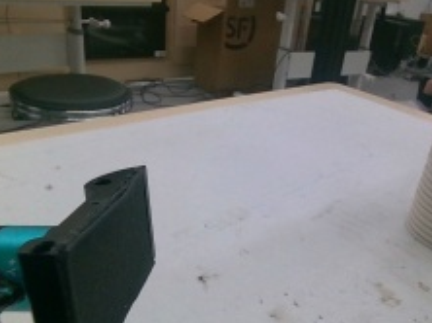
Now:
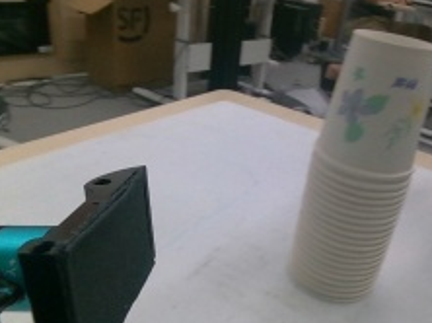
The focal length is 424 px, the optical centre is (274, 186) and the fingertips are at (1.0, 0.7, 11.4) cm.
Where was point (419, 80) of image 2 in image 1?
out of view
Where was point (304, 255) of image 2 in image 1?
[428, 208]
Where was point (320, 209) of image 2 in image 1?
out of view
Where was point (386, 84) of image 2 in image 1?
out of view
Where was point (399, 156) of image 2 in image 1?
out of view
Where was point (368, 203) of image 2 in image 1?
out of view
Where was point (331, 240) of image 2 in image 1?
out of view
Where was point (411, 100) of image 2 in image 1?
out of view
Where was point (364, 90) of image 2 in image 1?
out of view
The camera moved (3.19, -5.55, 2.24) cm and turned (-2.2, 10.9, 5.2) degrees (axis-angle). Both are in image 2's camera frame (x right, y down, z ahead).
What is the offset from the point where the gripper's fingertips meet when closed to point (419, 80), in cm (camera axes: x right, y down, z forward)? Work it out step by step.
Same point in image 1: out of view, so can't triangulate
Depth ≈ 25.4 cm
Right of the camera = (x - centre x) * depth / focal length = (419 - 274) * 25.4 / 424 = 8.7 cm
Down from the camera = (y - centre y) * depth / focal length = (80 - 186) * 25.4 / 424 = -6.3 cm
Offset = (right, down, depth) - fingertips = (8.7, -6.3, 25.4) - (1.0, 0.7, 11.4) = (7.7, -7.0, 14.0) cm
Would the fingertips close on that exact spot? no
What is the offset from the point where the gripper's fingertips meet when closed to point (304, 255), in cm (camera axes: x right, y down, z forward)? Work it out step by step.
Same point in image 1: (428, 208)
Lens distortion: small
Without the rotation = (428, 208) rotated by (2.2, -10.9, -5.2) degrees = (342, 181)
Shift in y = 181 - 255 = -74 px
Pixels from centre = 181 - 186 = -5 px
Depth = (focal length * move down - pixels from centre * move ahead) / shift = (424 * (-5.55) - (-5) * 2.24) / (-74) = (-2353.2 - (-11.2)) / (-74) = -2342 / (-74) = 31.6 cm
Right of the camera = (x - centre x) * depth / focal length = (304 - 274) * 31.6 / 424 = 2.2 cm
Down from the camera = (y - centre y) * depth / focal length = (255 - 186) * 31.6 / 424 = 5.1 cm
Offset = (right, down, depth) - fingertips = (2.2, 5.1, 31.6) - (1.0, 0.7, 11.4) = (1.2, 4.4, 20.2) cm
Would the fingertips close on that exact spot? no
